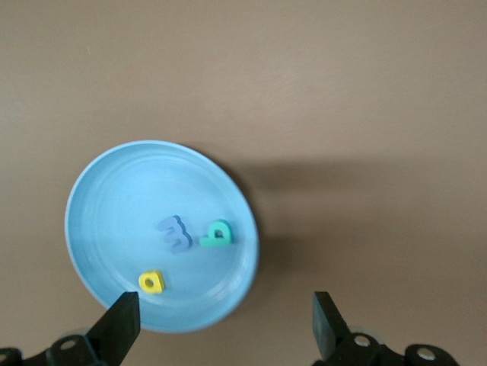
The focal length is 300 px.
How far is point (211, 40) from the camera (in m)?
0.266
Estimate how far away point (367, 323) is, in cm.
29.9
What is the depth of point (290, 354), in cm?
31.7
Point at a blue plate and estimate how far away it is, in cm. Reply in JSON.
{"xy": [114, 198], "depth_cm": 30.1}
